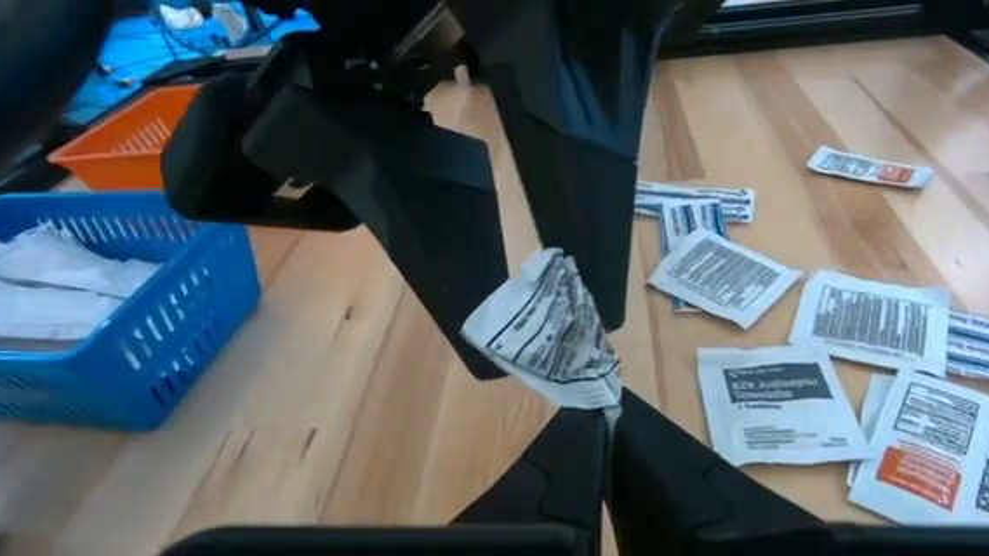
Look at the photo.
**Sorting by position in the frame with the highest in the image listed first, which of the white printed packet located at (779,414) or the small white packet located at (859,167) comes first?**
The small white packet

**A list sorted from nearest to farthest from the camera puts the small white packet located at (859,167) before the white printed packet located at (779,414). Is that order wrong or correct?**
Wrong

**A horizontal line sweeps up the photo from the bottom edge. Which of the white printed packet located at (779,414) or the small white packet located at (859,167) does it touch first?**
The white printed packet

